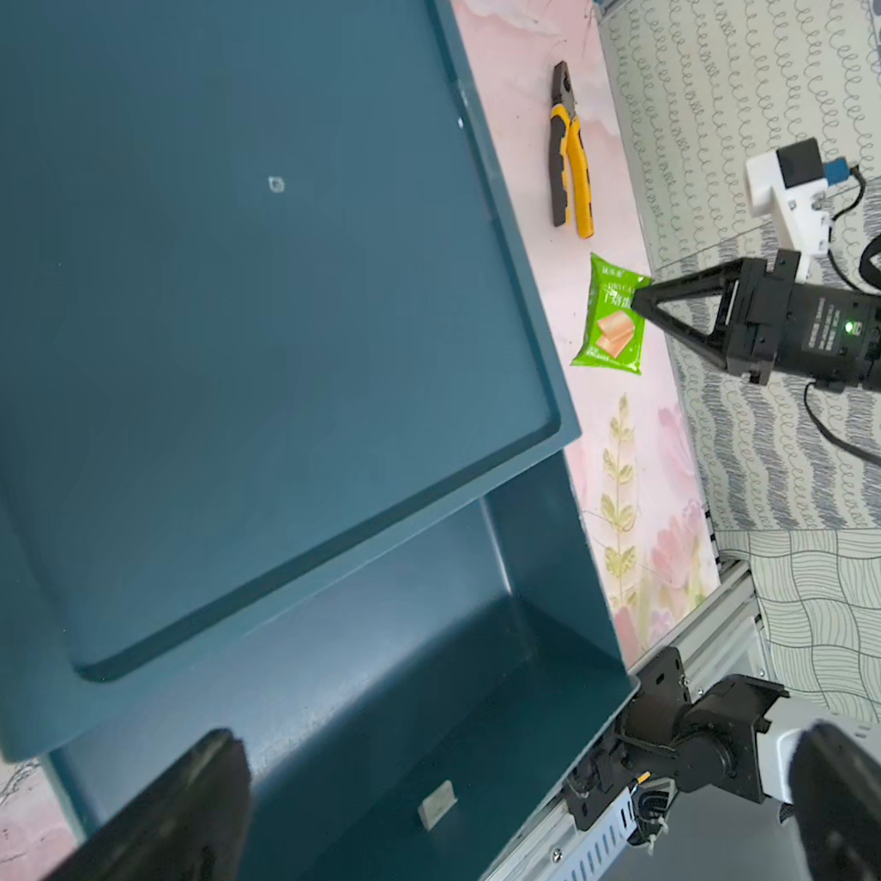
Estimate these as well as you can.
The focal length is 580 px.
1. What left-right shift would put the TCP in line with the green cookie packet?
right 0.077m
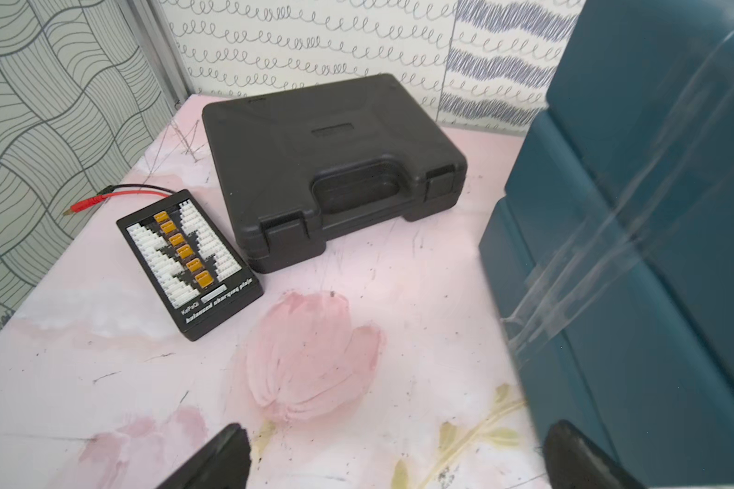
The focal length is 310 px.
2. What left-right shift would put the TCP in line with the black case at pixel (x=334, y=157)?
left 0.060m
